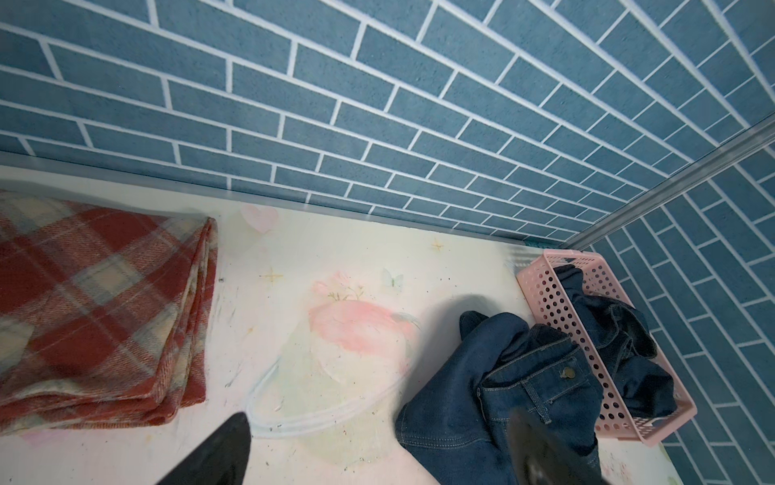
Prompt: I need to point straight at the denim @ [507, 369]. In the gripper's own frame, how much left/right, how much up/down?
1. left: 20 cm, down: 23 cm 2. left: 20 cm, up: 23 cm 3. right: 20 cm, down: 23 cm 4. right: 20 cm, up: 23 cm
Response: 3

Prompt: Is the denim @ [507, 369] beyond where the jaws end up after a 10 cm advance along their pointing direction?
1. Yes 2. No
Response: 1

